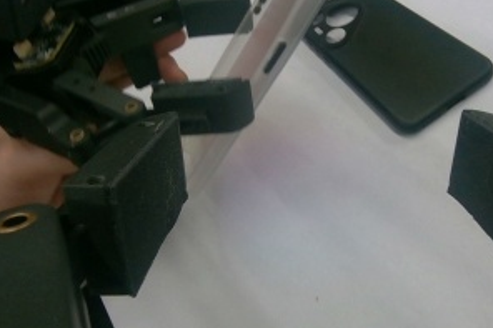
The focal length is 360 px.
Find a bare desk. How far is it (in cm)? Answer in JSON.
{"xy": [315, 215], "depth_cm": 23.5}
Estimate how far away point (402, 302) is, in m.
0.190
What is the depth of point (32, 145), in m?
0.178
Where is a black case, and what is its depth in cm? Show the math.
Position in the image: (397, 57)
Endpoints: (358, 91), (427, 20)
Span in the image = sqrt((427 - 358)^2 + (91 - 20)^2) = 99 px
Real span ≈ 7.8 cm
Distance from the camera = focal length * real span / span in the image = 360 * 7.8 / 99 = 28.4 cm
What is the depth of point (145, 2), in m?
0.195
